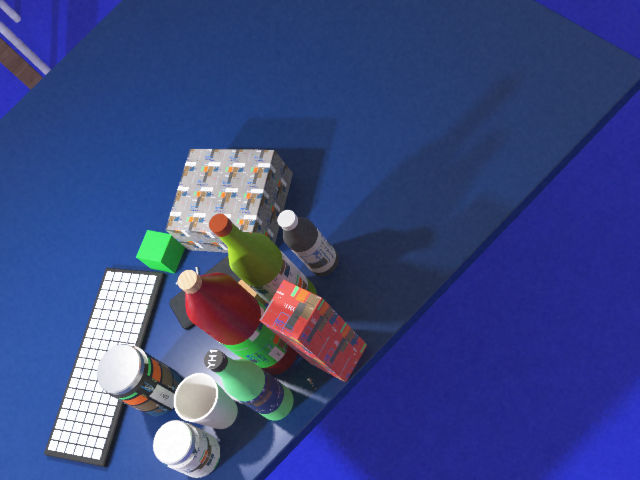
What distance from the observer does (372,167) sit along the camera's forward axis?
163.4cm

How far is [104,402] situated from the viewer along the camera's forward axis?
1604 mm

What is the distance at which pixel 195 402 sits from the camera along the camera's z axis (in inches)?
59.34

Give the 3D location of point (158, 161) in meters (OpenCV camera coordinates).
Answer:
(-0.321, -0.156, 1.821)

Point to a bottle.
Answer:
(234, 320)

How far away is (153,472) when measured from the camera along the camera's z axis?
5.023 ft

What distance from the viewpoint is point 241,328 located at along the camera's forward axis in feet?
4.480

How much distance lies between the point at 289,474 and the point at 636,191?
112.7 cm

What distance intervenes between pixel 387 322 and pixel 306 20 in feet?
2.245

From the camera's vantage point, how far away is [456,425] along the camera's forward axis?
221.4 cm

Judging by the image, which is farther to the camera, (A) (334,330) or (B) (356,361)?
(B) (356,361)

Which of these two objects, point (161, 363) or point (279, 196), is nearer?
point (161, 363)

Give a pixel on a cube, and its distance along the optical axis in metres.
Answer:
[160, 251], 1.652 metres

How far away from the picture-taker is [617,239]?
7.440 feet

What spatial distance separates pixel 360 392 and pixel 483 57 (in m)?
1.013

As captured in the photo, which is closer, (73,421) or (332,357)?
(332,357)

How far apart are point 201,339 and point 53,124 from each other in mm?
668

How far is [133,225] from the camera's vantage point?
5.820ft

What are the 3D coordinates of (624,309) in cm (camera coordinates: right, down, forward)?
(72.7, 16.6, 218.8)
